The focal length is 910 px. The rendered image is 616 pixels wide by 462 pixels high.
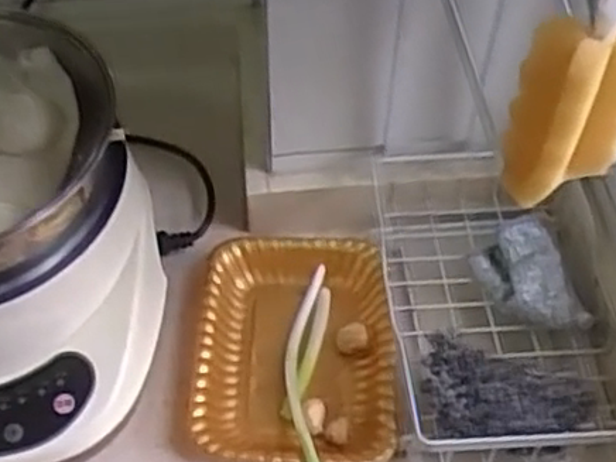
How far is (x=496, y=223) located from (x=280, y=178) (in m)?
0.170

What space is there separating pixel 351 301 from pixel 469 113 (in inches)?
6.57

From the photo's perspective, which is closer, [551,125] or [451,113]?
[551,125]

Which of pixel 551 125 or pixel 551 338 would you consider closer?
pixel 551 125

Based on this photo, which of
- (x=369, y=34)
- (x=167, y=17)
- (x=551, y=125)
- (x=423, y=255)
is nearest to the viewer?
(x=551, y=125)

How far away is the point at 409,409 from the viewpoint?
61.7 centimetres

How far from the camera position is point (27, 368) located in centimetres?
61.0

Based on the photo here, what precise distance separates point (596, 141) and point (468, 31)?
0.792ft

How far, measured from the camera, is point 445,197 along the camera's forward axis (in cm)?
74.3

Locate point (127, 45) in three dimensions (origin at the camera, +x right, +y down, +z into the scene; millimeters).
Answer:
(-173, -178, 863)

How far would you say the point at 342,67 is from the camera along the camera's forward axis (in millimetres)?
653

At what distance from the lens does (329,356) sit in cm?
67.8

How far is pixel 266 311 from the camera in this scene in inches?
27.56

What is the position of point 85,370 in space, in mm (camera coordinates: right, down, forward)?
(-152, 96, 612)

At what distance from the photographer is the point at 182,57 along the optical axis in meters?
0.866

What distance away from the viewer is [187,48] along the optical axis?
86.0cm

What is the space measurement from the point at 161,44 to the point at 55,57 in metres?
0.211

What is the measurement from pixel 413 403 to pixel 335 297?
130 mm

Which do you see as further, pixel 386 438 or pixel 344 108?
pixel 344 108

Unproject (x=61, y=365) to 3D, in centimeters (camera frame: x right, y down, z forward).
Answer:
(-16.9, 9.2, 61.4)

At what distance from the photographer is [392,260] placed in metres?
0.705

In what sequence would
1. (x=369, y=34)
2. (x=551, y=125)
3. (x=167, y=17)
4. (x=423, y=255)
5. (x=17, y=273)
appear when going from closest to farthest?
(x=551, y=125), (x=17, y=273), (x=369, y=34), (x=423, y=255), (x=167, y=17)

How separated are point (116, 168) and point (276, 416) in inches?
8.24
